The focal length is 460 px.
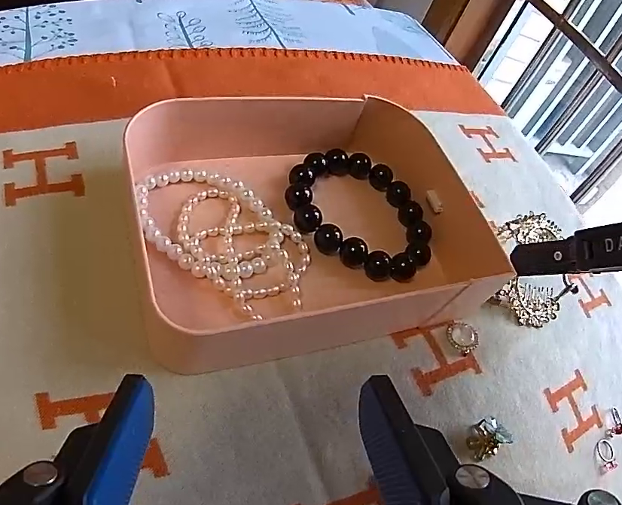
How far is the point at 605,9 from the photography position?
0.596 meters

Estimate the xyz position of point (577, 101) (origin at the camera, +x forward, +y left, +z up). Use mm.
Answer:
(687, -476, 263)

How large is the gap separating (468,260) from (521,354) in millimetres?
73

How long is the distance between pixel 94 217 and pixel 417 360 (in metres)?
0.185

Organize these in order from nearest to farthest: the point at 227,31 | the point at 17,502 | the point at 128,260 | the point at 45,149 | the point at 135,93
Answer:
the point at 17,502, the point at 128,260, the point at 45,149, the point at 135,93, the point at 227,31

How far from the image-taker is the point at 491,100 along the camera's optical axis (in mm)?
440

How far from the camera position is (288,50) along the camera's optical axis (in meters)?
0.364

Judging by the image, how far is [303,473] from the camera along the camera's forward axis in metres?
0.185

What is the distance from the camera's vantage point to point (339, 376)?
0.217 meters

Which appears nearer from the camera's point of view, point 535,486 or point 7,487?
point 7,487

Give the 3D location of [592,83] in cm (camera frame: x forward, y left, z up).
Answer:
(64.8, -48.9, 28.8)

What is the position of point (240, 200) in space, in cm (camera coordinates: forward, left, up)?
(24.9, 3.8, 2.8)

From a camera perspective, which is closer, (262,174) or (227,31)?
(262,174)

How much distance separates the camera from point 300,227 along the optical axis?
24.9cm

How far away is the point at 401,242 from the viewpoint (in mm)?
276

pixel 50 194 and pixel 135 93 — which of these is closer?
pixel 50 194

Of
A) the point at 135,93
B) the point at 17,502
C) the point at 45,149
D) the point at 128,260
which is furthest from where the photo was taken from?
the point at 135,93

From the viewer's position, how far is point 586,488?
0.736ft

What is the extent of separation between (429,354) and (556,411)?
0.101 metres

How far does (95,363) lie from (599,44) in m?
0.842

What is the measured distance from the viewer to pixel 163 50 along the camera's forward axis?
315mm

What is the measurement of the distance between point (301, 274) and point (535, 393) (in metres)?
0.161

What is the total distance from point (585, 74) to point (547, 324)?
1.991 ft
